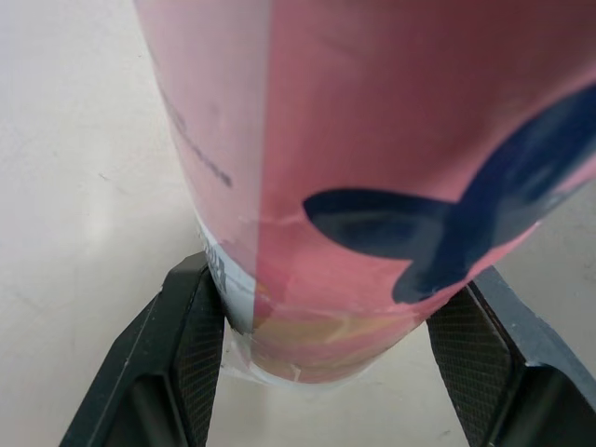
Input: So how far away from us is the spot at pixel (67, 213) in this picture?
Output: ~115 millimetres.
Input: Compare the depth of the spot at pixel (505, 423) and the spot at pixel (167, 174). Which is farther?
Output: The spot at pixel (167, 174).
Input: Need the farther of the spot at pixel (551, 340) and the spot at pixel (495, 45) from the camera.
Output: The spot at pixel (551, 340).
